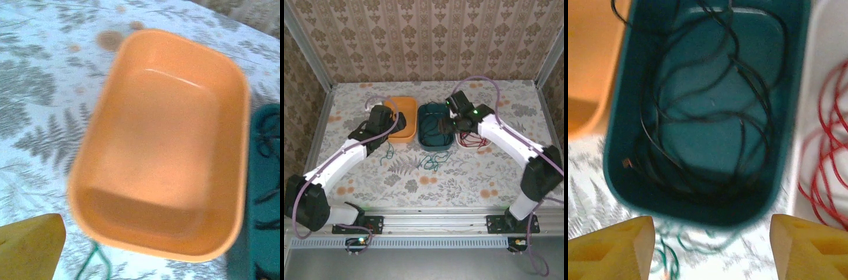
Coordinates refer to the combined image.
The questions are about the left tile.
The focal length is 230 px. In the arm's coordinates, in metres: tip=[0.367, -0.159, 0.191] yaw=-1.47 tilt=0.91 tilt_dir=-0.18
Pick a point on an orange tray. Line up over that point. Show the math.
Orange tray: pixel (158, 146)
Going straight down, the gripper lands at: (128, 233)
Error right in the picture: about 0.036 m
Error up in the picture: about 0.103 m
Picture right, in the arm's axes = (cos(yaw), sin(yaw)) = (cos(-1.47), sin(-1.47)) = (0.101, -0.995)
Picture up, in the arm's axes = (-sin(yaw), cos(yaw)) = (0.995, 0.101)
Move = error right * picture right + error up * picture up = 0.036 * (0.101, -0.995) + 0.103 * (0.995, 0.101) = (0.106, -0.025) m
New position = tip + move = (0.367, -0.159) + (0.106, -0.025) = (0.473, -0.184) m
Length of the move = sqrt(0.106^2 + (-0.025)^2) = 0.109 m
Already lined up (within 0.02 m)? 0.109 >= 0.02, so no
